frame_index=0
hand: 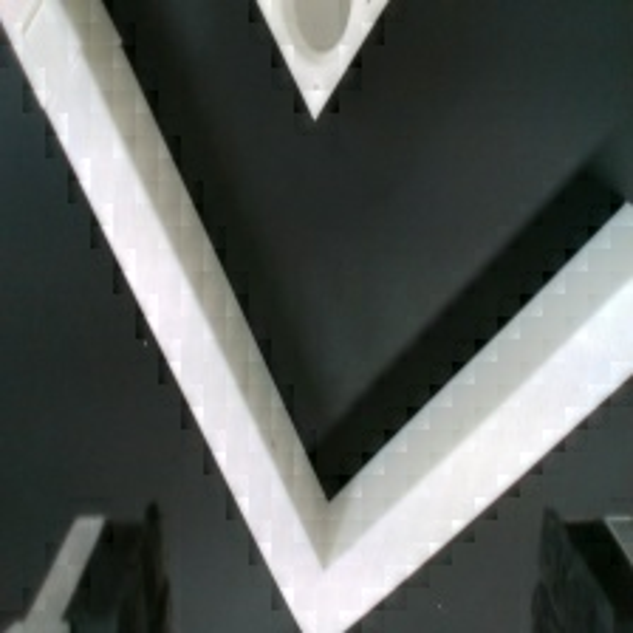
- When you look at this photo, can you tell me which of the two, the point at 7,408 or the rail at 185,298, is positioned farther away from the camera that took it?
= point at 7,408
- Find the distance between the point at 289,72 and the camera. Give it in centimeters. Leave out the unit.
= 19
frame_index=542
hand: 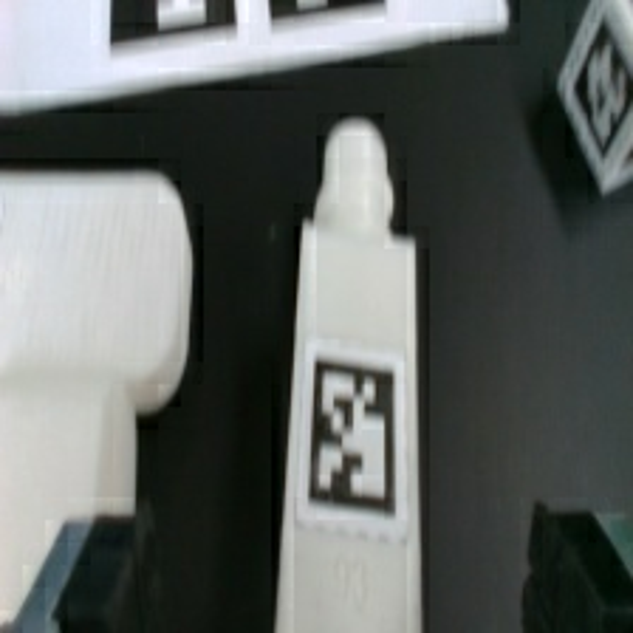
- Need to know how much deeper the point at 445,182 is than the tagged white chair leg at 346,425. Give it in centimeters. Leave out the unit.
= 6
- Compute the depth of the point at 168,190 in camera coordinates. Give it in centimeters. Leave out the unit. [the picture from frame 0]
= 18
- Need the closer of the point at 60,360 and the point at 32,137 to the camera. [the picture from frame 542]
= point at 60,360
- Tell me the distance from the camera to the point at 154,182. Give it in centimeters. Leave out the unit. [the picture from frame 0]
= 18
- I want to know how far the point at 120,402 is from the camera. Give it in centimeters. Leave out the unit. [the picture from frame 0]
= 22
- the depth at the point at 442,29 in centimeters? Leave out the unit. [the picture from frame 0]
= 18
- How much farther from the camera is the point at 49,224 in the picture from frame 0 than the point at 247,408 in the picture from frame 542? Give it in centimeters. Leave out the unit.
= 7
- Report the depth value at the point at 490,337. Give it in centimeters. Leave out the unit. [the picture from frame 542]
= 15
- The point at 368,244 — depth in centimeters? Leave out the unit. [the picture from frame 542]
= 12
